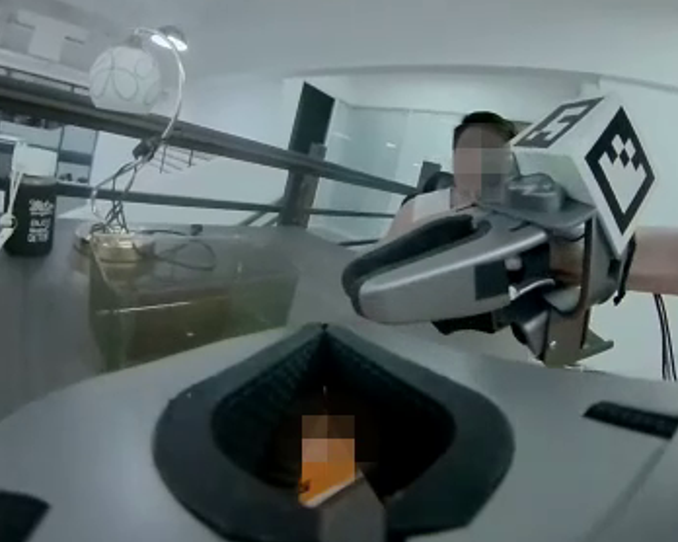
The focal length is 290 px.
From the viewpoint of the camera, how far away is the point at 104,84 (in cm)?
32.1

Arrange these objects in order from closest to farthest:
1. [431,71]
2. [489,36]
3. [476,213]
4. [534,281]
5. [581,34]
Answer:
[534,281]
[476,213]
[581,34]
[489,36]
[431,71]

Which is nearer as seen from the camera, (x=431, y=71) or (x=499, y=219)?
(x=499, y=219)

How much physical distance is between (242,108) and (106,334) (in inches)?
194.19

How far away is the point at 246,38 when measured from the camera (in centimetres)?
313.4

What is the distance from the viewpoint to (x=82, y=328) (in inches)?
10.44

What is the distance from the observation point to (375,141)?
4.427m

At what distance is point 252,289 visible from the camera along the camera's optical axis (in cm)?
32.1

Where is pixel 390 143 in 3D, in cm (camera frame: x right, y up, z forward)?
(84.0, 197.1, 429.1)

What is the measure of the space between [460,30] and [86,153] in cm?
658.2

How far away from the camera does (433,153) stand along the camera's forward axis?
12.974 feet

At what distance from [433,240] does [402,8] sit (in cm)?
309.3

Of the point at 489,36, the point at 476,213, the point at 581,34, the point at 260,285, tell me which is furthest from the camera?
the point at 489,36

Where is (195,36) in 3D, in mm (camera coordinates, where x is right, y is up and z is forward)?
(-2515, 3880, 3629)

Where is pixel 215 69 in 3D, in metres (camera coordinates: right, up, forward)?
(-1.966, 3.041, 3.613)

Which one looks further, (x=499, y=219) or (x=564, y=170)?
(x=499, y=219)

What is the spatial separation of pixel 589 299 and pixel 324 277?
55.6cm

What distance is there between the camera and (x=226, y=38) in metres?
3.326

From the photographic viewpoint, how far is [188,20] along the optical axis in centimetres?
323.0

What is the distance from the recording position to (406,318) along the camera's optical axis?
15.2 centimetres

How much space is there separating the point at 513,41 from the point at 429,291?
2679 millimetres

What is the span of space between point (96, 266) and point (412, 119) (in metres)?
4.618

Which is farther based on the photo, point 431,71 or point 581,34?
point 431,71
